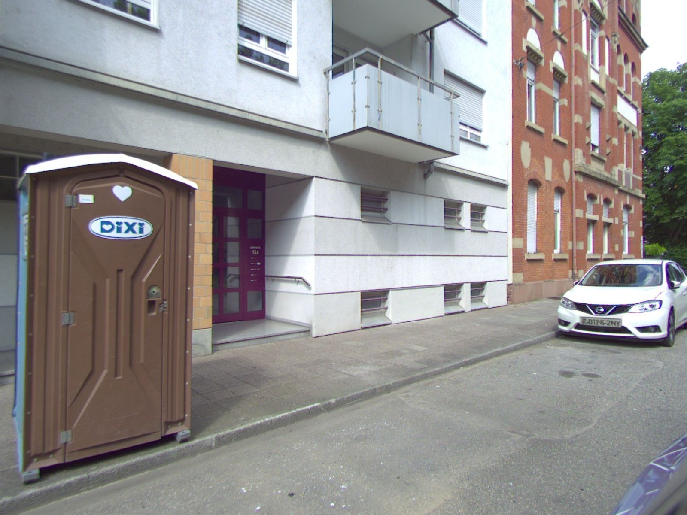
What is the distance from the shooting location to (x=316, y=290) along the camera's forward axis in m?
7.69

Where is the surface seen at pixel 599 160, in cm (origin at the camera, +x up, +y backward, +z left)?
(396, -1858, -1079)

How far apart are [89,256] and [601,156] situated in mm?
20673

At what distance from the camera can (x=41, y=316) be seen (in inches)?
109

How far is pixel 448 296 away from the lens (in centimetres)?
1106

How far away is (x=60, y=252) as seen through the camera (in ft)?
9.30

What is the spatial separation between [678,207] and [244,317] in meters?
43.3

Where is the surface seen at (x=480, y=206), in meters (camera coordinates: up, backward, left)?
(1.38, -12.11, -3.80)

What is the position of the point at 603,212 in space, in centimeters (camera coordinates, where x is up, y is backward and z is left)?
(184, -1857, -1094)

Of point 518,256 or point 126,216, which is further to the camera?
point 518,256

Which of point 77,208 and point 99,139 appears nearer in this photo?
point 77,208

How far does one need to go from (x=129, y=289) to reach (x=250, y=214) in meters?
5.49

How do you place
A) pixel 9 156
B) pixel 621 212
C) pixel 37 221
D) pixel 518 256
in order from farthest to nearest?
pixel 621 212 > pixel 518 256 > pixel 9 156 > pixel 37 221

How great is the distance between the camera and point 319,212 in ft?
25.3

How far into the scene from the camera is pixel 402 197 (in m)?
9.45

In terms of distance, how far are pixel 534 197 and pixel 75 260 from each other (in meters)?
14.6

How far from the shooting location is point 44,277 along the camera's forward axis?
2768mm

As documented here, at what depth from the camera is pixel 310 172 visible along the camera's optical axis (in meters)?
7.56

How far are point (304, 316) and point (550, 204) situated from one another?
11.0 meters

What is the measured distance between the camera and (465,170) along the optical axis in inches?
439

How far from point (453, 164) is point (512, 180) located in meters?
3.27

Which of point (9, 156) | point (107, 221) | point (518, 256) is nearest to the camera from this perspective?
point (107, 221)

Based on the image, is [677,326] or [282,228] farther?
[677,326]
